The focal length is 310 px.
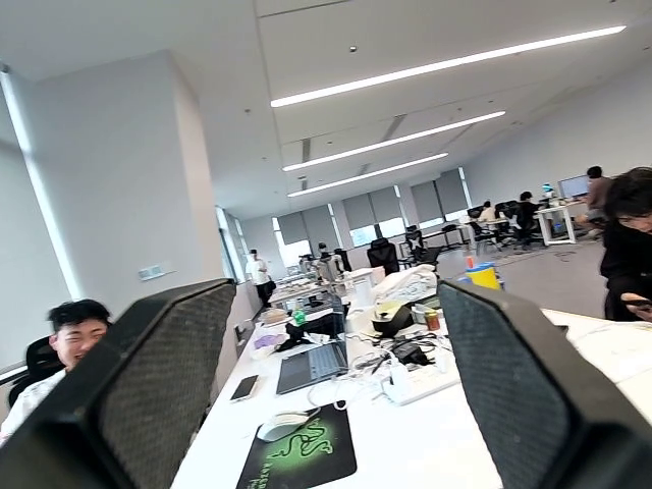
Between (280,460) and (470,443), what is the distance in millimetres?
377

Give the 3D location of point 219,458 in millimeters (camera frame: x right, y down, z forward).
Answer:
(-263, 446, 719)

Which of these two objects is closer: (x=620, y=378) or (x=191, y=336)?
(x=191, y=336)

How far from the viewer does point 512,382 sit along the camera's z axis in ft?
0.204

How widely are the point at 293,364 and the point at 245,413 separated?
0.292 m

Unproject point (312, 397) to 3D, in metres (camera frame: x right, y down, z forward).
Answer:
(-0.059, 0.375, 0.886)

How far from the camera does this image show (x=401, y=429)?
2.077 ft

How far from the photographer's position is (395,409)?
71.3 cm

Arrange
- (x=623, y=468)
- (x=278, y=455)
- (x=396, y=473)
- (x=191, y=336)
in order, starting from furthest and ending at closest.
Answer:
(x=278, y=455)
(x=396, y=473)
(x=191, y=336)
(x=623, y=468)

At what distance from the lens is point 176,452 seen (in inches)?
2.72

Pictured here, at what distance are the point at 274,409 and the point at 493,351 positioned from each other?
3.037 feet

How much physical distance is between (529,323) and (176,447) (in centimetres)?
8.0

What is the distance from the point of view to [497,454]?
0.069 m

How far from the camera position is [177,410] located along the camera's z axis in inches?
2.73

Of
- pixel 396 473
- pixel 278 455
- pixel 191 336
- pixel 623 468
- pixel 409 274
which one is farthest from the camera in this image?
pixel 409 274

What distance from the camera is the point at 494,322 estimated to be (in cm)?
6.7

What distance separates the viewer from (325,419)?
0.759m

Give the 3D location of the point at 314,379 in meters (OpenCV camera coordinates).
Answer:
(-0.059, 0.362, 0.993)

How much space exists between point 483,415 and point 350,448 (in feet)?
2.087

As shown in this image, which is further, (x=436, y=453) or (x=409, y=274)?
(x=409, y=274)

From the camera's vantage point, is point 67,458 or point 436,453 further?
point 436,453

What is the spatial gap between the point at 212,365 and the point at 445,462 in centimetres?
56.6

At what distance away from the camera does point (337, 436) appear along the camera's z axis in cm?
67.1
